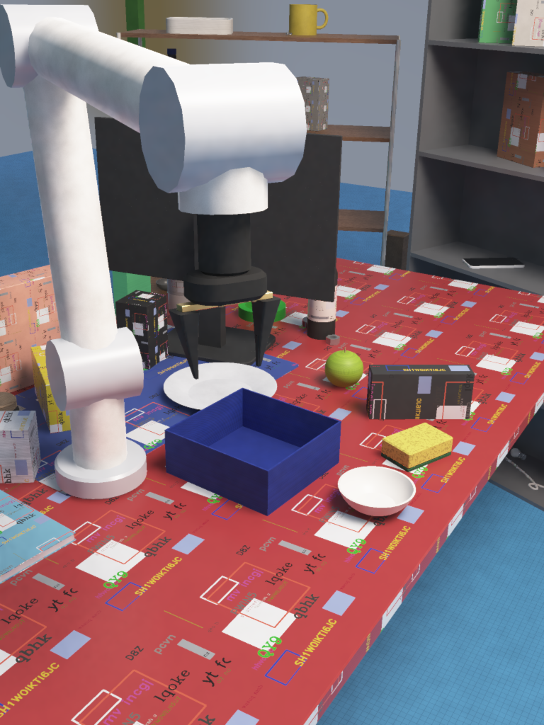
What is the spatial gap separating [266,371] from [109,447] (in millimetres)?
488

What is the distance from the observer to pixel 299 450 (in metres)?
1.237

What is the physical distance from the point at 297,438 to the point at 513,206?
135.8cm

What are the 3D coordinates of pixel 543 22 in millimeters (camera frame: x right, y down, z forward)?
(654, -819, 2072)

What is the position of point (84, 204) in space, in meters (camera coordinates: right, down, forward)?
(-0.251, -0.212, 1.151)

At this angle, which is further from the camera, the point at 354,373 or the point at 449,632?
the point at 449,632

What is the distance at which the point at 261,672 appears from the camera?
0.937 m

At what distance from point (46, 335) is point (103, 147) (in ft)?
1.312

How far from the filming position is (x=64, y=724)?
86.6 centimetres

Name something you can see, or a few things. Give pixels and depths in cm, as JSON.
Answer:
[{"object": "plate", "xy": [216, 383], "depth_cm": 159.7}, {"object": "box", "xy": [145, 323], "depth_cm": 162.1}]

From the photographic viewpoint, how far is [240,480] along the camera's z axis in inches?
48.05

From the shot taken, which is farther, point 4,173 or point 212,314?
point 4,173

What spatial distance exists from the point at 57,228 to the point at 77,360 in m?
0.179

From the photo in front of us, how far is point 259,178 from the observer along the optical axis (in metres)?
0.734

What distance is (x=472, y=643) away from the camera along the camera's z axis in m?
1.870

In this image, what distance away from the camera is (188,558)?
111.8 centimetres

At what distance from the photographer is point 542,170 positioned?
7.111 feet

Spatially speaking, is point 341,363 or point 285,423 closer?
point 285,423
